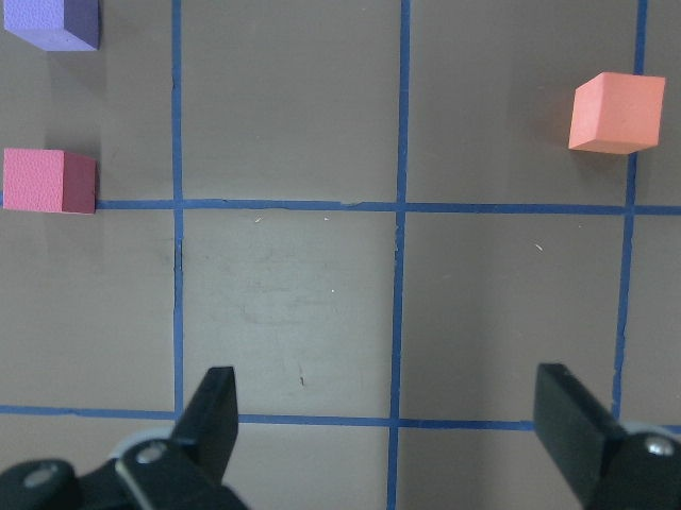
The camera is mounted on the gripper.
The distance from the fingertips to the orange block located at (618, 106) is 0.412 meters.
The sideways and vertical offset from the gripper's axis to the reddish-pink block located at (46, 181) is 0.307 meters left and 0.041 meters up.
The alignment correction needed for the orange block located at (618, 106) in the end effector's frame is 0.226 meters right and 0.109 meters up.
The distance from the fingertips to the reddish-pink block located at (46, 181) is 0.447 meters.
